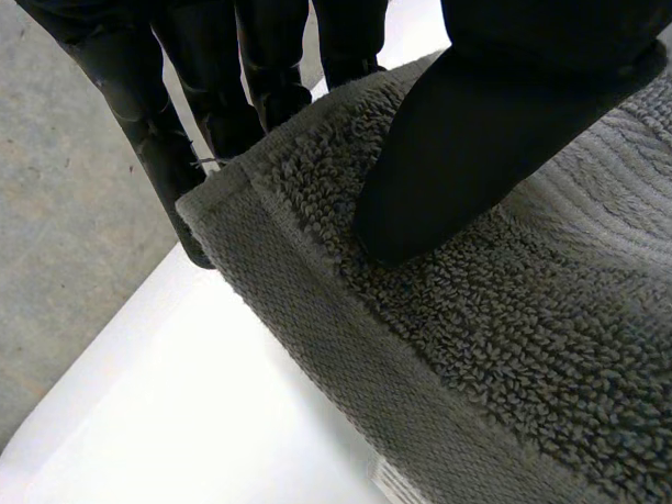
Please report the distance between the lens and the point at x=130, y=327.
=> 0.467 metres.
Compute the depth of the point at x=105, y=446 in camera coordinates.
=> 0.333 metres.
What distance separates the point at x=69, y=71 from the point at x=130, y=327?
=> 0.287 metres.
